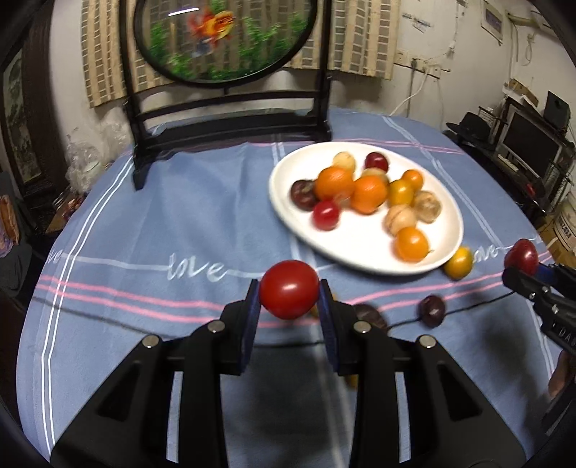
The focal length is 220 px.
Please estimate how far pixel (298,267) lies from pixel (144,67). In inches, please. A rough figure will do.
44 inches
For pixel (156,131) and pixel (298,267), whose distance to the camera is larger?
Pixel (156,131)
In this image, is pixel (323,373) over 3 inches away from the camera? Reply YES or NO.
YES
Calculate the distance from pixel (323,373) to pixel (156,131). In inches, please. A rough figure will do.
23 inches
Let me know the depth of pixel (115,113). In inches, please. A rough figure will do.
30 inches
